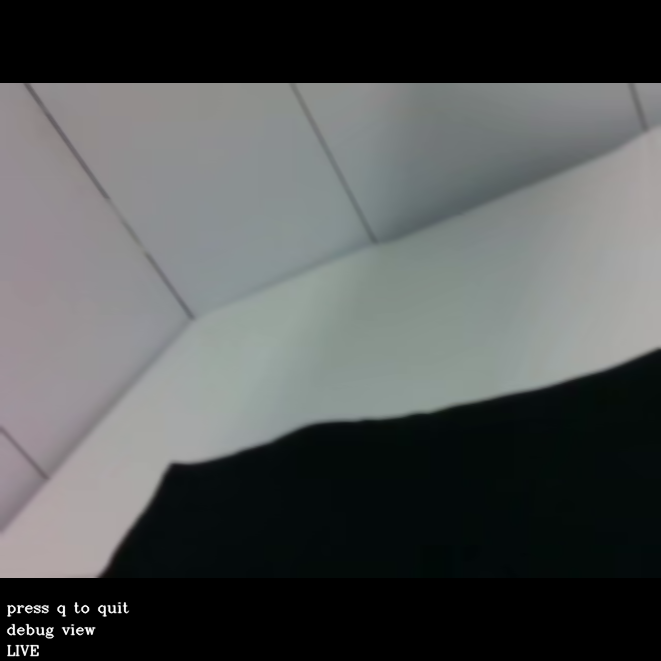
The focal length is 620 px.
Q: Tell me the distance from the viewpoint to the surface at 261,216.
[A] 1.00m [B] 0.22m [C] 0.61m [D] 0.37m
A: A
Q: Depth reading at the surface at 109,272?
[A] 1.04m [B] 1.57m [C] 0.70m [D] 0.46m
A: A
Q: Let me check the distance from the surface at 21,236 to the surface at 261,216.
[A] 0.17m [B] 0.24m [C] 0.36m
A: C
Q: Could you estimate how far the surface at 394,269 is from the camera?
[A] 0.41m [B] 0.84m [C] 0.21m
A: B
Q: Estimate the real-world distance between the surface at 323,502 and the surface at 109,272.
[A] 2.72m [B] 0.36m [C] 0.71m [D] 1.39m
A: C
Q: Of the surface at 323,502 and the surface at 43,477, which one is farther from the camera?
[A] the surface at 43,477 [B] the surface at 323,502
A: A
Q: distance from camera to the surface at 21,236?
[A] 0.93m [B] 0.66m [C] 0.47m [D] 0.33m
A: A
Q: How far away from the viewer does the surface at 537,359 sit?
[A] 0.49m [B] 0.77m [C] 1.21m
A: A
